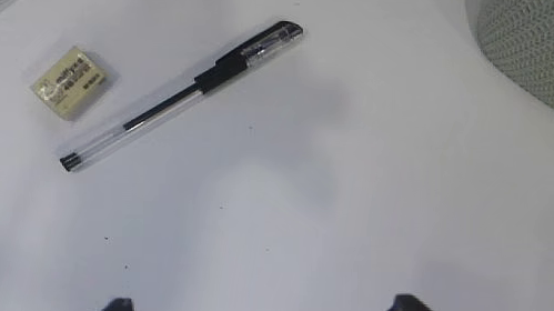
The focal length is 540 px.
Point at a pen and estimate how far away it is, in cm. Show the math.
Position in the image: (268, 43)
Opposite edges: (64, 165), (299, 26)
Span in the image = sqrt((299 - 64)^2 + (165 - 26)^2) = 273 px
Physical span ≈ 15.0 cm
Distance = focal length * physical span / span in the image = 540 * 15.0 / 273 = 29.7 cm
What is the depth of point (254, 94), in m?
0.309
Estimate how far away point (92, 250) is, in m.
0.289
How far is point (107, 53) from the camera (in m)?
0.297
